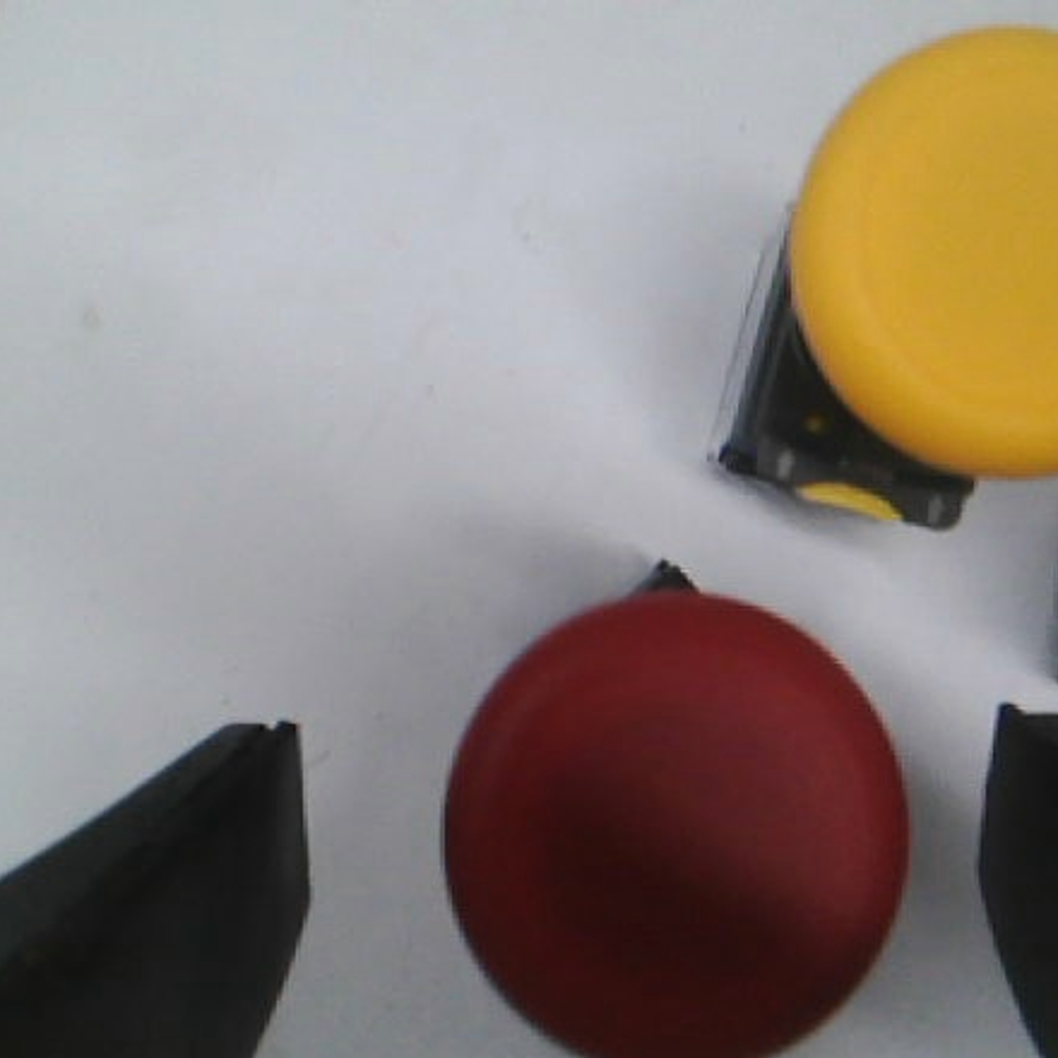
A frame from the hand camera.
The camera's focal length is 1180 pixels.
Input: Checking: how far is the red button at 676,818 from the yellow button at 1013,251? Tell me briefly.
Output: Just about 5.6 centimetres.
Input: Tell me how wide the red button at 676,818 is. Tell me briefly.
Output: 3.8 centimetres, roughly.
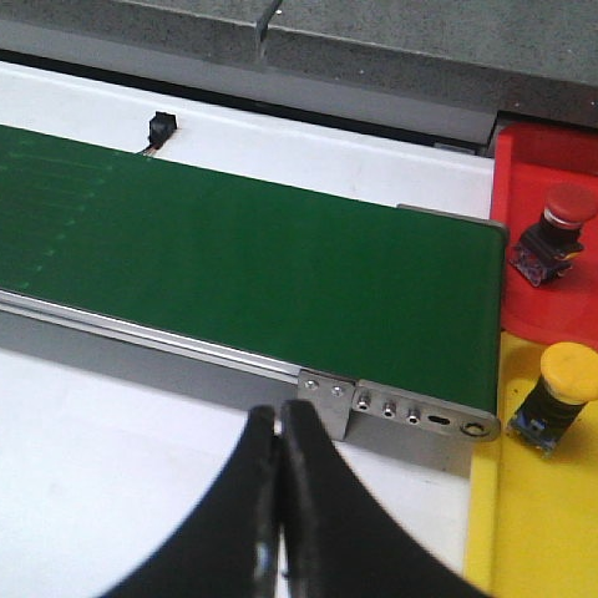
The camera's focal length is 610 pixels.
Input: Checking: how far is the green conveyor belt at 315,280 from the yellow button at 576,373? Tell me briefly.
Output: Just about 15.8 centimetres.
